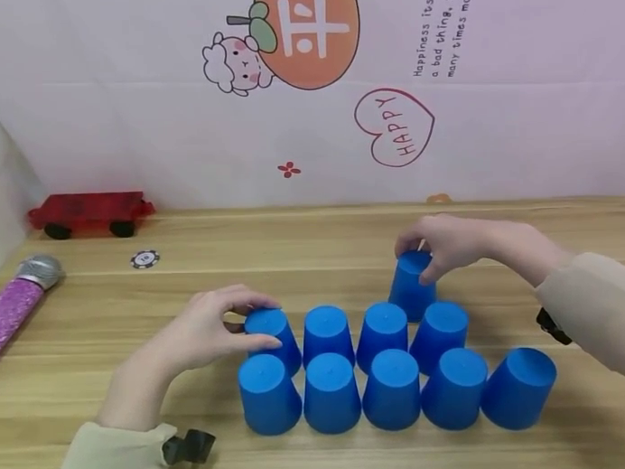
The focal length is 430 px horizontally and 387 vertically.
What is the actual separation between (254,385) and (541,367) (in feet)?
0.86

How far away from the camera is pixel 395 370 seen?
0.38m

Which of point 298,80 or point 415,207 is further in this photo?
point 415,207

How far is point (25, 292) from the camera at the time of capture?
55.9cm

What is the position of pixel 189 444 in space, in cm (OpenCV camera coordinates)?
(-10.6, 20.2, 37.3)

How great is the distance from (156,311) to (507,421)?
0.43 metres

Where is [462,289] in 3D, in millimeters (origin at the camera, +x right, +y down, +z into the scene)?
(187, 76, 524)

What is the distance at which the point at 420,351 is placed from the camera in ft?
1.44

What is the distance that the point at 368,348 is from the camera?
0.43 meters

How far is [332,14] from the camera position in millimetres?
504

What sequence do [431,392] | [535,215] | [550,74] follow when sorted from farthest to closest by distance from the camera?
[535,215], [550,74], [431,392]

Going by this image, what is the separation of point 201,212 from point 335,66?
0.34m

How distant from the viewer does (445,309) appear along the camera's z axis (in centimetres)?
42.8

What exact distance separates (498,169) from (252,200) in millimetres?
401

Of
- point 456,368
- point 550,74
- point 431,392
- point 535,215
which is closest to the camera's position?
point 456,368

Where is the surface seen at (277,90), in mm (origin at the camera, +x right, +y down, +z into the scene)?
(-46, -211, 576)

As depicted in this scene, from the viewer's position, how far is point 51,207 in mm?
699

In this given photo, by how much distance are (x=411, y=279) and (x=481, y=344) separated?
124mm

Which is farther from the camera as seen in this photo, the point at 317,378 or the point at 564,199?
the point at 564,199

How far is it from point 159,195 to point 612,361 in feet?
2.13

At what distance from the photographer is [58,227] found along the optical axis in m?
0.69

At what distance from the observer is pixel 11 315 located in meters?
0.54

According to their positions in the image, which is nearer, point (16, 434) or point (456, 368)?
point (456, 368)
